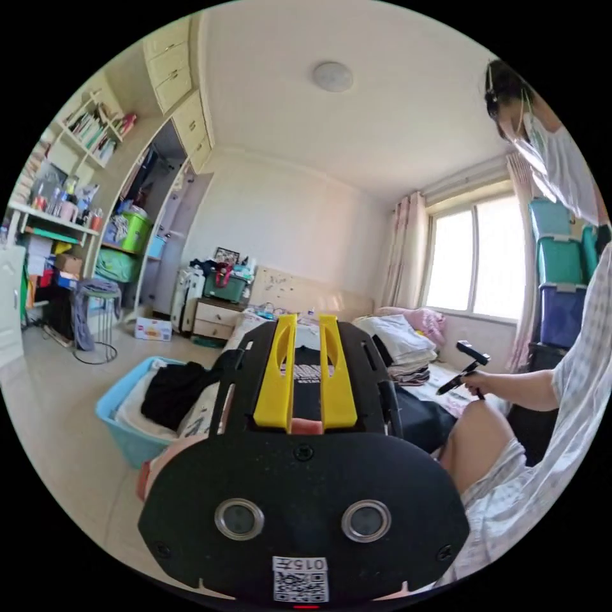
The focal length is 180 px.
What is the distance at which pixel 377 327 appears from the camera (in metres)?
0.970

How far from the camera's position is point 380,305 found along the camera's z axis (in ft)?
8.918

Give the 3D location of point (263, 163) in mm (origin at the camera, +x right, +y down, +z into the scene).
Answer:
(-722, -2362, 2222)

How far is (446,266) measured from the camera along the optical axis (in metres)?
1.958

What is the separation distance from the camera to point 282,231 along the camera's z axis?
244.9 cm

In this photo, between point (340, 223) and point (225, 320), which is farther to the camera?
point (340, 223)

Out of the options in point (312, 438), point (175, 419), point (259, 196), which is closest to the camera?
point (312, 438)

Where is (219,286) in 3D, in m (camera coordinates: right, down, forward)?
(-1.056, -0.298, 1.954)

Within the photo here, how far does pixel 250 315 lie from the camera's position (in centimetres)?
175.1

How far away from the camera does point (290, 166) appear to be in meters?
2.334

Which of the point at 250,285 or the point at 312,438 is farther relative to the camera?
the point at 250,285

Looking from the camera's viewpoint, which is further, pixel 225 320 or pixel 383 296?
pixel 383 296

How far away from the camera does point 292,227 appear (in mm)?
2480

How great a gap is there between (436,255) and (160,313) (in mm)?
4043

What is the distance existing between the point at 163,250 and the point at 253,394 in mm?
2877

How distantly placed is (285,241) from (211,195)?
136.2cm

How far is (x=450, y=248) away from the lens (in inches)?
74.93

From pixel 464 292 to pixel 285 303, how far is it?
2360 millimetres

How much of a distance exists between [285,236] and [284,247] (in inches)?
6.20

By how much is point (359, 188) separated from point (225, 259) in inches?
99.39

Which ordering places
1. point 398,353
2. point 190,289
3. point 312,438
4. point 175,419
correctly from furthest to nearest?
1. point 190,289
2. point 398,353
3. point 175,419
4. point 312,438

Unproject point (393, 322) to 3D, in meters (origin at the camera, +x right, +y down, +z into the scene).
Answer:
(0.522, 0.064, 1.028)

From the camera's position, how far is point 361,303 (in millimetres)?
2914
